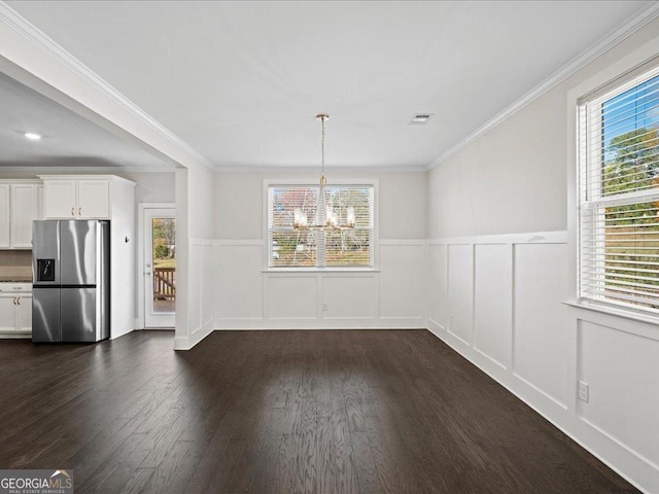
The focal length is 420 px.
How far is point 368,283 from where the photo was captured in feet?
22.5

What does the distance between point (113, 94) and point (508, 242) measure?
145 inches

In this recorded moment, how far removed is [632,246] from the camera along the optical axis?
2549mm

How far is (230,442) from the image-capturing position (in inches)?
115

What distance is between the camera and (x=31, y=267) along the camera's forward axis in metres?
6.70

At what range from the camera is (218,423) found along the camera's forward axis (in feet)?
10.6

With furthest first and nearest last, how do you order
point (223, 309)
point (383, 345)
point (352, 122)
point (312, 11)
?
point (223, 309) > point (383, 345) > point (352, 122) > point (312, 11)

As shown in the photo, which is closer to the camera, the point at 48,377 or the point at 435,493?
the point at 435,493

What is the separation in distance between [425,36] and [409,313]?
496 cm

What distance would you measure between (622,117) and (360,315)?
4.84 metres

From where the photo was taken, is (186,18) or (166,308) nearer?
(186,18)

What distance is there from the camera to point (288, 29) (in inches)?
97.4

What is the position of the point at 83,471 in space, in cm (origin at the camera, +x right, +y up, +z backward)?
(-148, -136, -254)

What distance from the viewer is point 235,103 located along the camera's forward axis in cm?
374

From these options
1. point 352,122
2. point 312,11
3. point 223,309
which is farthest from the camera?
point 223,309

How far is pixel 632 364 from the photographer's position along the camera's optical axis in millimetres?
2441

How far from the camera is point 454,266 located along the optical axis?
5.50 m

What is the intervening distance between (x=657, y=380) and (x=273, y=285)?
5267 mm

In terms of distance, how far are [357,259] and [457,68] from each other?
13.8ft

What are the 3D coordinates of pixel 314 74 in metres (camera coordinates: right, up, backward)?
(-0.11, 1.28, -3.12)

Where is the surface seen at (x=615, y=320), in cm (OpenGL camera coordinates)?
(174, -45, -256)

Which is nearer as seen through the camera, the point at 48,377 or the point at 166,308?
the point at 48,377

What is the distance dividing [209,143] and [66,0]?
9.99ft
